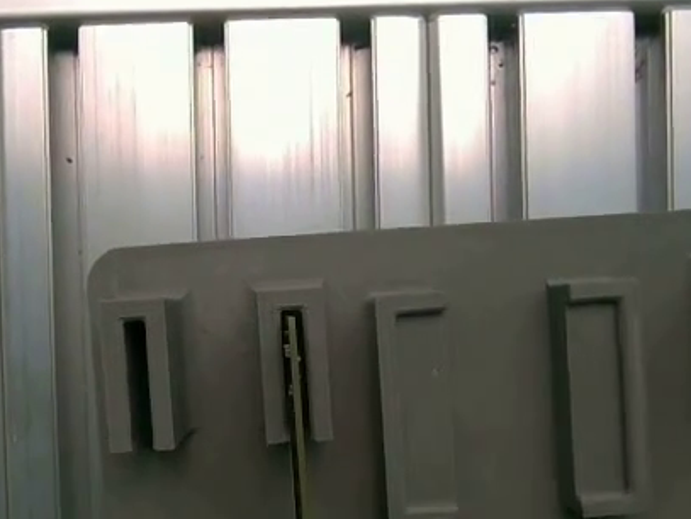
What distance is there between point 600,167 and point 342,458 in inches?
4.12

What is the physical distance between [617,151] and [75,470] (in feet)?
0.560

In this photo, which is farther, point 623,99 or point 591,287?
point 623,99

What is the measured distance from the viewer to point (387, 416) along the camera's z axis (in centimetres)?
16.6

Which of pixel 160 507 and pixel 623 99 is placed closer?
pixel 160 507

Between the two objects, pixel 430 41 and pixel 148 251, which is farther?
pixel 430 41

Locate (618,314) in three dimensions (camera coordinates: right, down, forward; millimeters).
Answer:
(67, 14, 174)

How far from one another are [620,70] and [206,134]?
0.113 m

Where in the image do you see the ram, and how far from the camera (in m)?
(297, 421), 0.157 m

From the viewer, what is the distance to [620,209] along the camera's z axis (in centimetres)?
19.2

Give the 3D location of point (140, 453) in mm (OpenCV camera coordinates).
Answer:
(-54, 51, 169)

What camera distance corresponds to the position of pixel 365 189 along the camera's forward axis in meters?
0.187

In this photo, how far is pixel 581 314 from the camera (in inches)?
6.88

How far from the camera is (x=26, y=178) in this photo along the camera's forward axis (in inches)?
6.98

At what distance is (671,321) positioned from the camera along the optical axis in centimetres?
18.5

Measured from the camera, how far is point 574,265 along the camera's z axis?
0.184m

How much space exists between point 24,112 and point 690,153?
0.181 meters

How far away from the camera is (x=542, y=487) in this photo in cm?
17.7
